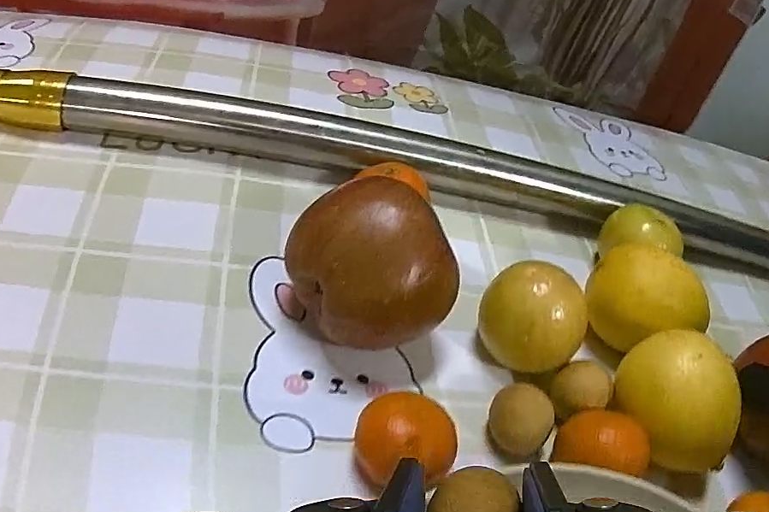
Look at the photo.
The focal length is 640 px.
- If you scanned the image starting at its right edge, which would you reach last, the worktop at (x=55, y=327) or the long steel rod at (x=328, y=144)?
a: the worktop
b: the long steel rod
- a
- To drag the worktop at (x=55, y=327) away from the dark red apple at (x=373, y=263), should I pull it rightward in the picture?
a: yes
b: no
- b
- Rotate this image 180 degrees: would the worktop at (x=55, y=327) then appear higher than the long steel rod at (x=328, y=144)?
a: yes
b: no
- a
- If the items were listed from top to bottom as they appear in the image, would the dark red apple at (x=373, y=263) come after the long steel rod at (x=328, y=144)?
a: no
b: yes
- b
